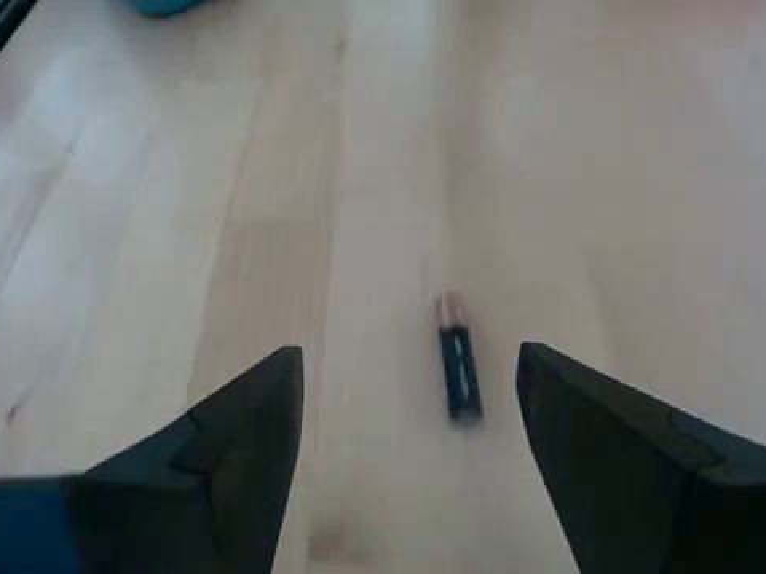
Is the arm lined up on the single battery located at (457, 370), give or take 2.3 centimeters? Reply YES or NO.

NO

Give the depth of the single battery located at (457, 370) relative to the camera. Give it in centimetres.

roughly 17 centimeters

